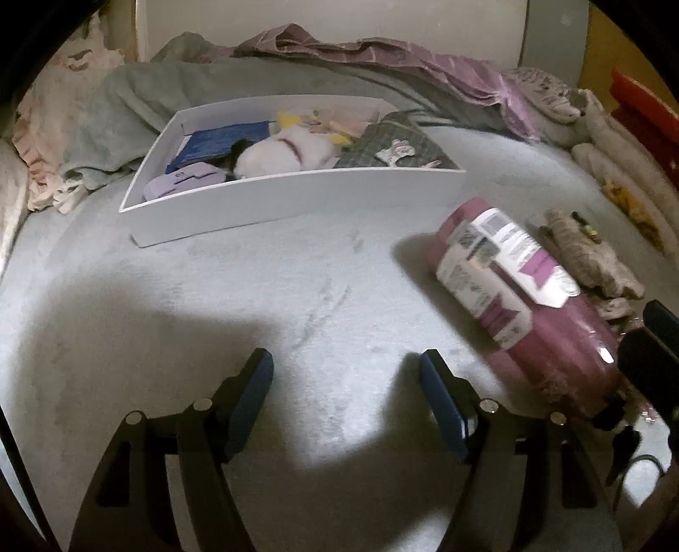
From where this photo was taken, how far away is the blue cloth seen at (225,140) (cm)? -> Around 21.9 cm.
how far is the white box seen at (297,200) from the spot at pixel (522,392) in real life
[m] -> Around 0.182 m.
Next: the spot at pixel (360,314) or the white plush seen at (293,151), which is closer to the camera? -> The spot at pixel (360,314).
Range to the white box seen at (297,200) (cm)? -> Around 16.7 cm.
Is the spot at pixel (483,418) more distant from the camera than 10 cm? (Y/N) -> N.
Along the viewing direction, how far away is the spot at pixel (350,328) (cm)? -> Around 12.9 cm.
